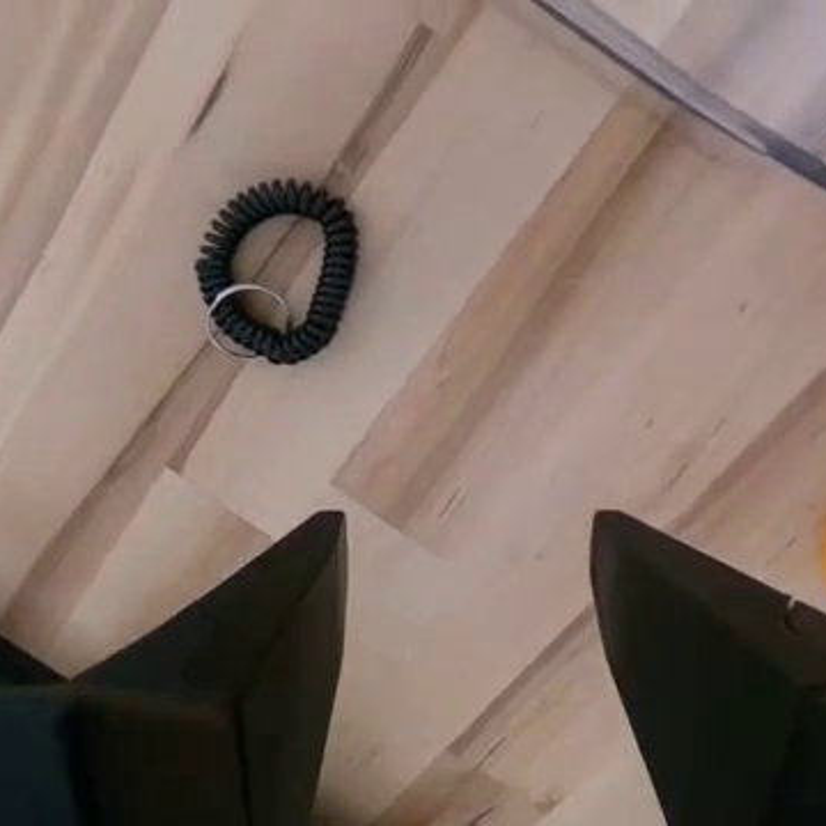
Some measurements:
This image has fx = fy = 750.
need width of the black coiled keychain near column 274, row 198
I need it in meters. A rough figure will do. Something like 0.04 meters.
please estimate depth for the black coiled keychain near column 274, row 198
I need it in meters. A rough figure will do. The black coiled keychain near column 274, row 198 sits about 0.21 meters away.
